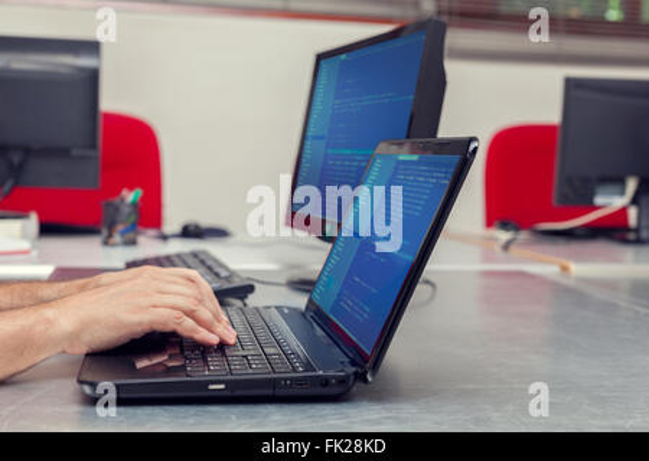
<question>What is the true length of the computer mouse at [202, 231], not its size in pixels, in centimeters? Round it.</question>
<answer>around 9 cm</answer>
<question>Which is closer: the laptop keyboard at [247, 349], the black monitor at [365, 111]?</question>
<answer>The laptop keyboard is nearer.</answer>
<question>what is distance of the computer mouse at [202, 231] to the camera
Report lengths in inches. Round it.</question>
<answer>Approximately 86 in.</answer>
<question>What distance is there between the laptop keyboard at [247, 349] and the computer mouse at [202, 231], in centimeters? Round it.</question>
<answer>Roughly 107 cm in a straight line.</answer>
